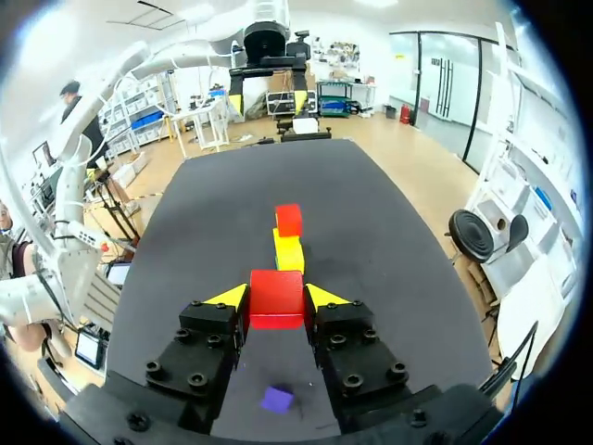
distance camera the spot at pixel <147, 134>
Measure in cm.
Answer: The camera is 345.2 centimetres from the spot at pixel <147, 134>.
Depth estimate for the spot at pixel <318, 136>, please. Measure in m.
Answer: 2.366 metres, roughly.
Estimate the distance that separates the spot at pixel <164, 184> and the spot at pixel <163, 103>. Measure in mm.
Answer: Roughly 2429 millimetres in a straight line.
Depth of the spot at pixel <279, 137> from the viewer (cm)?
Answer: I'd estimate 283.0 centimetres.
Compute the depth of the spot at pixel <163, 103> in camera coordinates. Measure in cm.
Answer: Estimated at 305.3 centimetres.
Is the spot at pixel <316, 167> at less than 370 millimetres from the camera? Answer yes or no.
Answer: no
